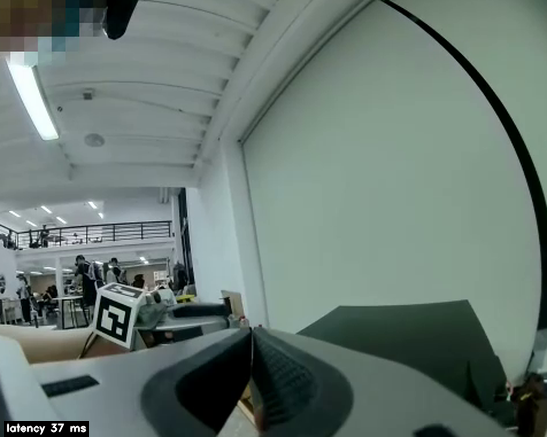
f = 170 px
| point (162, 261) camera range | 5.37 meters |
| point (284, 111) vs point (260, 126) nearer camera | point (284, 111) |
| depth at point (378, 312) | 0.40 meters |
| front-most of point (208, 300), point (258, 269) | point (258, 269) |
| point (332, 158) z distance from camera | 1.01 meters |
